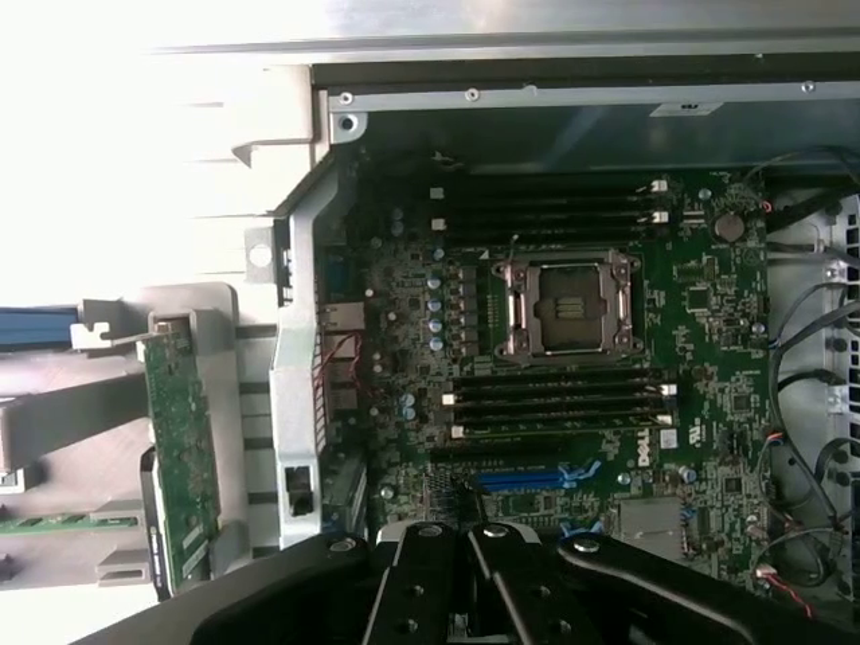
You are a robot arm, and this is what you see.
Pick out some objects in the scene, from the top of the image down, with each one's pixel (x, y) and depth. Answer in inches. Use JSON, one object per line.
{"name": "green circuit board", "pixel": [667, 433], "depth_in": 14.5}
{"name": "green circuit board", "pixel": [190, 511], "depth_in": 12.7}
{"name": "green circuit board", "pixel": [65, 522], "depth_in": 13.8}

